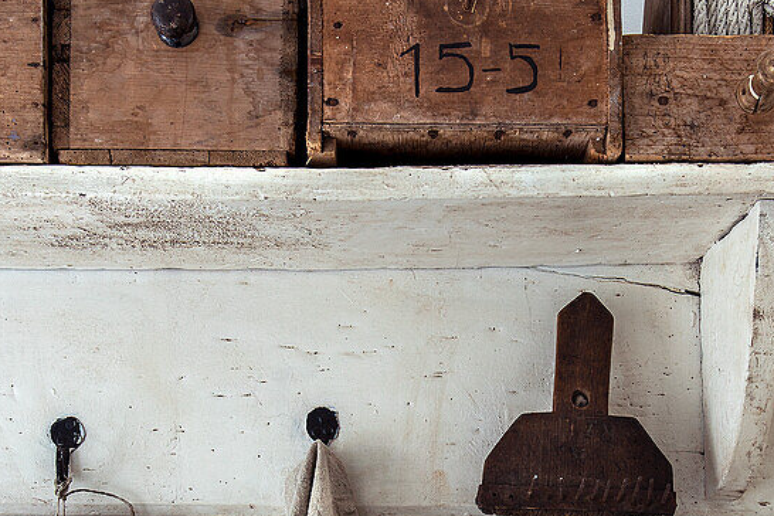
Give the 3D distance separating pixel 591,373 and the rustic wooden box at 464,36. (in cm) Answer in JSON.
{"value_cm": 23.9}
Find the distance between the wooden shelf bracket at 742,345 and the camera. (in cm) Answer in JSON.
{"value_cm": 104.4}
Need depth of the rustic wooden box at 464,36 from the camera. (in cm) Answer in JSON.
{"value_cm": 98.2}
Pixel 125,304 — depth? (in cm) Answer in JSON.
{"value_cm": 114.5}
Camera distance of pixel 591,373? (in cm) Answer in JSON.
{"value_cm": 109.7}
I'd like the distance from the camera to pixel 425,391. (in cm) Answer in JSON.
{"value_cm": 114.4}
How far away does pixel 506,272 sit from the point where this was shot? (in cm) Answer in JSON.
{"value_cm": 115.4}
